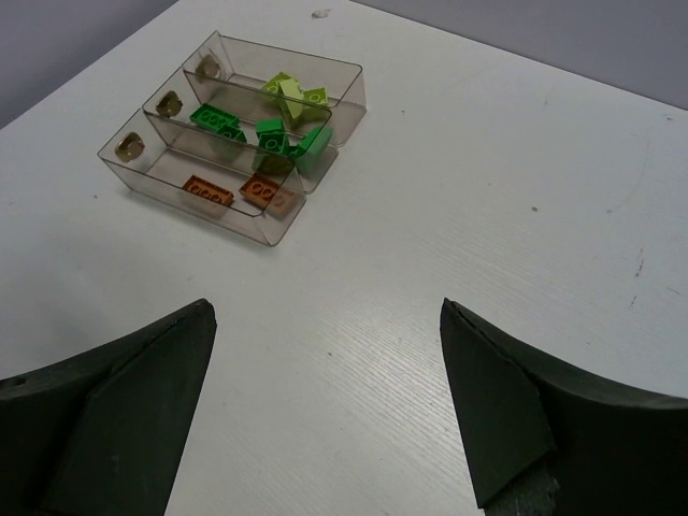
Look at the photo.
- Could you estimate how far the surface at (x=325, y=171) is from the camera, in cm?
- 49.9 cm.
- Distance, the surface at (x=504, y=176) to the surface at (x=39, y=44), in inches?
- 28.1 in.
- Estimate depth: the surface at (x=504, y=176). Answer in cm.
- 46.9 cm.
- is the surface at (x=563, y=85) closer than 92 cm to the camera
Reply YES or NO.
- YES.
